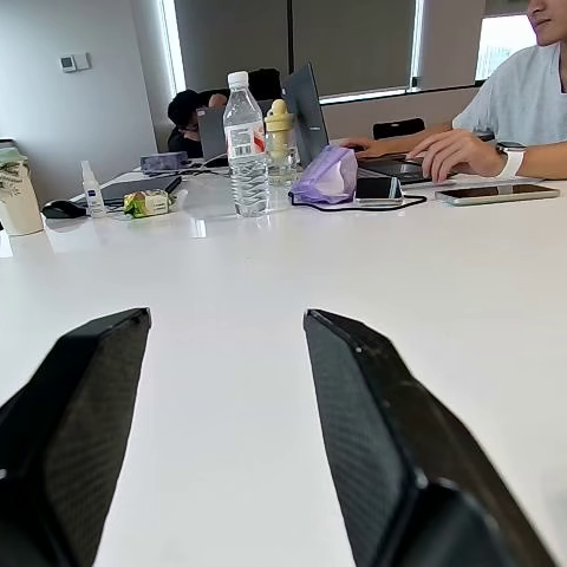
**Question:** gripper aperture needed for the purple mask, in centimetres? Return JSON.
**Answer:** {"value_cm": 10.8}

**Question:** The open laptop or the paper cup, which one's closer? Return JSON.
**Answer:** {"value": "paper cup"}

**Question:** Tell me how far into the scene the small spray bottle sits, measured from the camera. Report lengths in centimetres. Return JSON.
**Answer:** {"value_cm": 76.4}

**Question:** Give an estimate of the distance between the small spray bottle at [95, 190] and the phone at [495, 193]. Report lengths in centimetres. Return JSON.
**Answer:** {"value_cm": 75.2}

